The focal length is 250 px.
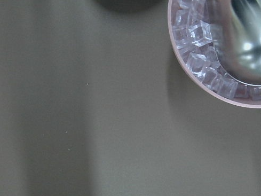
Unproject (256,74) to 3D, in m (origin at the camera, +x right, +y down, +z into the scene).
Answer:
(0.137, -0.026, 0.261)

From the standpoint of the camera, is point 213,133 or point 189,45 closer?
point 189,45

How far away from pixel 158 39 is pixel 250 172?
0.238 m

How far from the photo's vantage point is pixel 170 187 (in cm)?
35.5

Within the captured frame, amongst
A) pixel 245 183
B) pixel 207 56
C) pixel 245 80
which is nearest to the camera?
pixel 245 80

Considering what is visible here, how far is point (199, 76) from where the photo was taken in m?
0.291

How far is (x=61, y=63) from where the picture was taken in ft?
1.187

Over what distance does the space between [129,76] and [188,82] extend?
8.7 centimetres

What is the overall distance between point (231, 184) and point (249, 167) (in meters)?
0.036

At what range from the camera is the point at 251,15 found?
268 mm

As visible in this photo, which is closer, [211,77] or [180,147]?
[211,77]

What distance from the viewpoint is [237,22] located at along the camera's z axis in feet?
0.899

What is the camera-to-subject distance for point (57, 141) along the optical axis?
359 millimetres

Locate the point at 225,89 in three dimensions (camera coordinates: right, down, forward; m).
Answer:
(0.113, -0.010, 0.288)

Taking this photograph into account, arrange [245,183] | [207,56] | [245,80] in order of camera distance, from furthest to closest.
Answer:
1. [245,183]
2. [207,56]
3. [245,80]

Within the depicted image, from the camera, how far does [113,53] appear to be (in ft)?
1.185

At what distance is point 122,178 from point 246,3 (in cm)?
27.7

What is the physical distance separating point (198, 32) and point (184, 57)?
0.118ft

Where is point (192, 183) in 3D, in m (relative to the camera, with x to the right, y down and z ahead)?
(0.091, 0.124, 0.354)

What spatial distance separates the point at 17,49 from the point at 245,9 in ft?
1.000

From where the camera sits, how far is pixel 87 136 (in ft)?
1.178

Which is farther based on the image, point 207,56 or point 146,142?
point 146,142

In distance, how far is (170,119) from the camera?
0.357m
